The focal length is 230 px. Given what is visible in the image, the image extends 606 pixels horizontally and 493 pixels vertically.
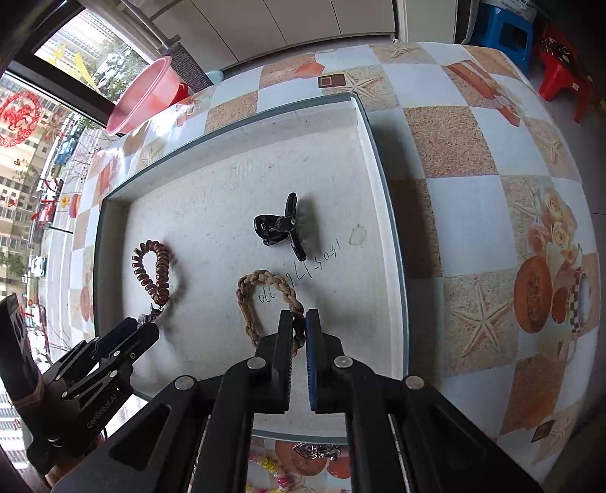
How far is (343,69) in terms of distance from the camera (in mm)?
165

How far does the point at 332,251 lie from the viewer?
0.468 ft

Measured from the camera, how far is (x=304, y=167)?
15.7 cm

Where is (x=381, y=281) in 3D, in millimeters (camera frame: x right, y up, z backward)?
(50, -13, -132)

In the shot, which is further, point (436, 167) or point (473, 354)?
point (436, 167)

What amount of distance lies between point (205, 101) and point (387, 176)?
0.23 metres

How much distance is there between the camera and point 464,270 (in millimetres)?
118

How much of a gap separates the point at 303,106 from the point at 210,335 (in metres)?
0.18

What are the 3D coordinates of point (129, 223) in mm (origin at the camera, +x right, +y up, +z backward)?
(-197, 41, -220)

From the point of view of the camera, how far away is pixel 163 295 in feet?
0.56

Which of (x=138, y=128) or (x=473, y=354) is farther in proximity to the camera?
(x=138, y=128)

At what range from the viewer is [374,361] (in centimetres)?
12.6

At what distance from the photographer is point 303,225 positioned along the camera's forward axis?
150mm

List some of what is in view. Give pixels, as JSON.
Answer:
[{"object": "braided tan hair tie", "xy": [265, 300]}]

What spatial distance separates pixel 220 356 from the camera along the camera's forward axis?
156 millimetres

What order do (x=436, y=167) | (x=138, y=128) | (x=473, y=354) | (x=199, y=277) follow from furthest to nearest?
(x=138, y=128), (x=199, y=277), (x=436, y=167), (x=473, y=354)

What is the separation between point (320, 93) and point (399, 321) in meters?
0.19

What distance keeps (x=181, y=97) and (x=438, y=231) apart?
3.145 ft
